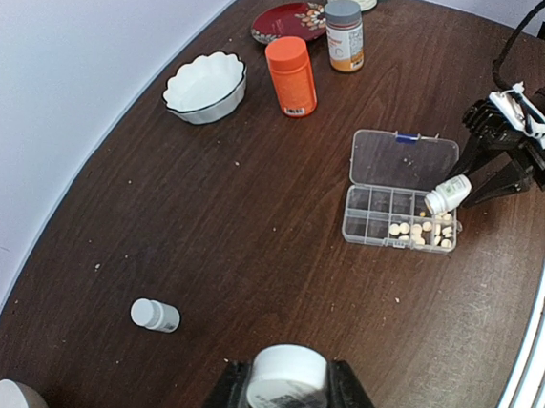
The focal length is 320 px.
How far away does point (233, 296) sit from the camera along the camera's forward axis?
0.35 metres

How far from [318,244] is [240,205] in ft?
0.37

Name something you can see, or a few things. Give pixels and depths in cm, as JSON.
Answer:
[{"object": "white cap", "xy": [288, 380], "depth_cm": 7.7}]

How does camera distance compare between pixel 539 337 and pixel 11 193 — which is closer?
pixel 539 337

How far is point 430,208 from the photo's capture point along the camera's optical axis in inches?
11.64

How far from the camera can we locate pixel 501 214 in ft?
1.04

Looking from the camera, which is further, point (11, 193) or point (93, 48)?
point (93, 48)

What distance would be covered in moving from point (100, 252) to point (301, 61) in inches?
14.99

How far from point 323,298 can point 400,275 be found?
0.287 ft

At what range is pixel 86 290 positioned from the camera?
1.321 feet

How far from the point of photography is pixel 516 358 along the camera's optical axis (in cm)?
24.4

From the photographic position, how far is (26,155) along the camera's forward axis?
0.43 meters

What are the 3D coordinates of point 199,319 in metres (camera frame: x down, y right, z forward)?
(0.133, -0.086, 0.349)

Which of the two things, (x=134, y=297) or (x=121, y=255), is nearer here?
(x=134, y=297)

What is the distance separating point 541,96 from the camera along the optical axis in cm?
21.8

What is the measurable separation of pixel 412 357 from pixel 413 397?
0.140 feet

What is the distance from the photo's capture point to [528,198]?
12.38 inches

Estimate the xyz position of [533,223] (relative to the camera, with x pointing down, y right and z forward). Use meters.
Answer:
(0.022, 0.316, 0.301)
